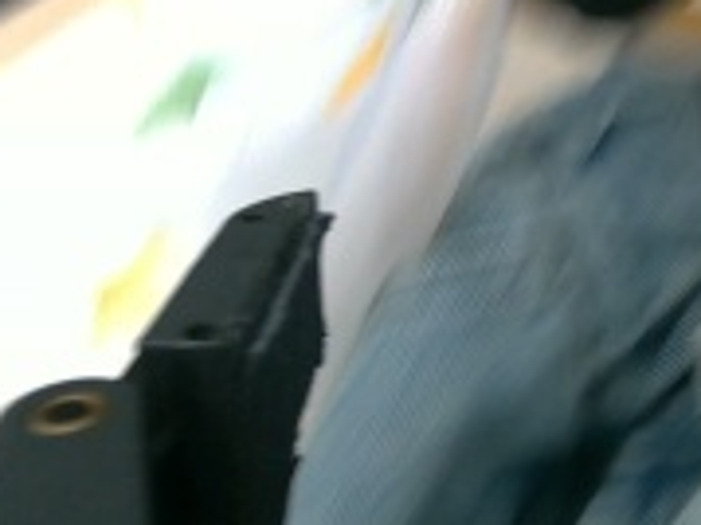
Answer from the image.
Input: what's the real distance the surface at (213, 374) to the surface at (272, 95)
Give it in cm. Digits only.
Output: 32.0
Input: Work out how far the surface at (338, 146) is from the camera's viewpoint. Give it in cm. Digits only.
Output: 35.5
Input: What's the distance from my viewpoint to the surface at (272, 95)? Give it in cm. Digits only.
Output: 38.4
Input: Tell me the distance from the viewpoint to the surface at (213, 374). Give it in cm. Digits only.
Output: 7.6
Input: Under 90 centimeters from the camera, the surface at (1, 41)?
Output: Yes.
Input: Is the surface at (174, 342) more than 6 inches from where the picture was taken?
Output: No.
